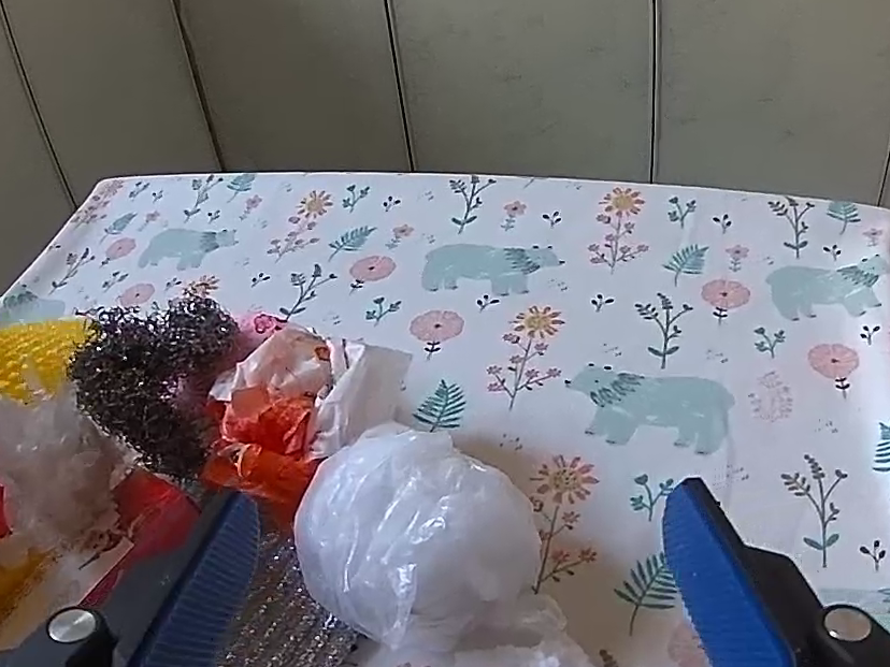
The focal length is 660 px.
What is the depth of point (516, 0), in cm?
88.3
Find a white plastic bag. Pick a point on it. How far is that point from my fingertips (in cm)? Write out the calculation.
Where the fingertips would meet: at (467, 501), depth: about 12.9 cm
White plastic bag: at (421, 532), depth: about 15.7 cm
Ahead = object depth - fingertip depth = 15.7 - 12.9 = 2.8 cm
Right of the fingertips: about -1.1 cm
Down from the fingertips: about 1.6 cm
Distance = sqrt(ahead^2 + right^2 + down^2) = sqrt(2.8^2 + (-1.1)^2 + 1.6^2) = 3.4 cm
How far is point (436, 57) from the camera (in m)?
0.968
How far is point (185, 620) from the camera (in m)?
0.078
